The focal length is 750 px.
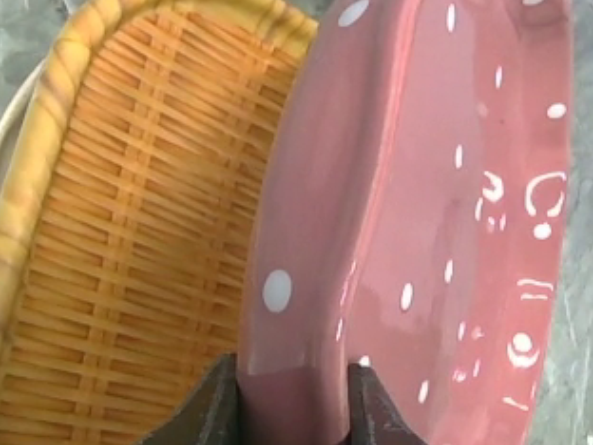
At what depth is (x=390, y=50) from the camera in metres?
0.117

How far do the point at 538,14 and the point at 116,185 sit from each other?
12.8 cm

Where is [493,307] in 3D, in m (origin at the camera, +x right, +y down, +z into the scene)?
(0.064, 0.027, 0.237)

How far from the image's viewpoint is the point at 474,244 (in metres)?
0.220

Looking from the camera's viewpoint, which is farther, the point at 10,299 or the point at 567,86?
the point at 567,86

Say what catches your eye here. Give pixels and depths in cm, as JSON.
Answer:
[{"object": "tan-orange woven-look plate", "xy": [113, 250], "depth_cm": 20.7}]

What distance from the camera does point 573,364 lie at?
376 mm

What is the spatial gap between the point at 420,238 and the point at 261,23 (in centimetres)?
10.1

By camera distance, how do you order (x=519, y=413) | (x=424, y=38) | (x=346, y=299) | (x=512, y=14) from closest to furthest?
(x=346, y=299), (x=424, y=38), (x=512, y=14), (x=519, y=413)

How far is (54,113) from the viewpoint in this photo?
0.195 m

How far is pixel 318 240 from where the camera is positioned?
4.35 inches

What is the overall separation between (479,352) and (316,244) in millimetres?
139

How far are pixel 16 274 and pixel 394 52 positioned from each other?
112mm

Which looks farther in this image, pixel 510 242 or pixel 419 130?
pixel 510 242

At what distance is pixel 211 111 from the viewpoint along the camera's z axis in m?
0.237

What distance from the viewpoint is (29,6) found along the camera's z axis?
0.769ft

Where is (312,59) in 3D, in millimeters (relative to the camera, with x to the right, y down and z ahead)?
(3, -27, 127)

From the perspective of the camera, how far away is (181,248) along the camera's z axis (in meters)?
0.225
